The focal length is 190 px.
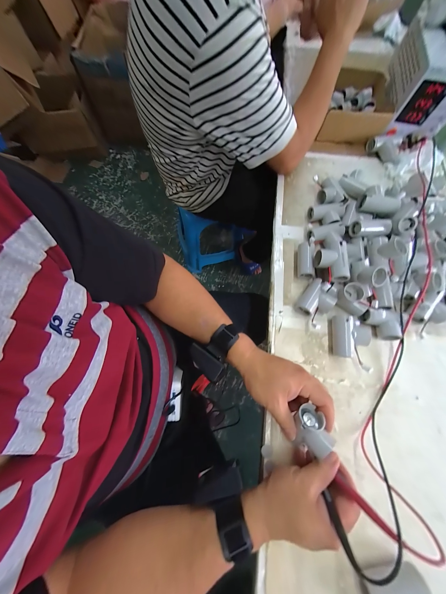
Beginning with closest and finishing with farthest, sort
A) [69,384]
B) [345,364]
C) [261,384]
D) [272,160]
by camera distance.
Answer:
[69,384] → [261,384] → [345,364] → [272,160]

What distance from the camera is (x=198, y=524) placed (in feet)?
0.791

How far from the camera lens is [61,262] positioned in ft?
0.608

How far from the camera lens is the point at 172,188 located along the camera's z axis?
712 mm

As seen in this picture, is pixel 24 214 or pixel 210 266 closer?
pixel 24 214

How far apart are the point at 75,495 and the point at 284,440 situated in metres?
0.283

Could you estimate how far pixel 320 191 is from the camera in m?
0.480

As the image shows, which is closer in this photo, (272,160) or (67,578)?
(67,578)

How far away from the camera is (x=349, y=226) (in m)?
0.425

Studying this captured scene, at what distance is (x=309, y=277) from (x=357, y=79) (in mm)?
681

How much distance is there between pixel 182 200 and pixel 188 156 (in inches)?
7.22

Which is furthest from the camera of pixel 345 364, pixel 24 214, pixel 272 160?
pixel 272 160

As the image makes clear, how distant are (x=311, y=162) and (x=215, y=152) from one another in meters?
0.266

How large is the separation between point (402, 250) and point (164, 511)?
560mm

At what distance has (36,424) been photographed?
16.5 cm

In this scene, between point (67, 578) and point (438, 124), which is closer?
point (67, 578)

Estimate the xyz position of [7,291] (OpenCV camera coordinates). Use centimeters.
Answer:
(-16.7, -0.4, 15.1)

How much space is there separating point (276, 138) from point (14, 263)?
0.484 metres

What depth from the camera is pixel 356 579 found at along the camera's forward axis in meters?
0.260

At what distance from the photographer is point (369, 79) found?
587mm

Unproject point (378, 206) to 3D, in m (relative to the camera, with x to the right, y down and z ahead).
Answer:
(0.334, -0.194, 0.415)

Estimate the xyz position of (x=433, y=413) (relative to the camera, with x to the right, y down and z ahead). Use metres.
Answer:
(0.363, 0.201, 0.335)

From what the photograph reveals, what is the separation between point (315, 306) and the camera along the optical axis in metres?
0.368
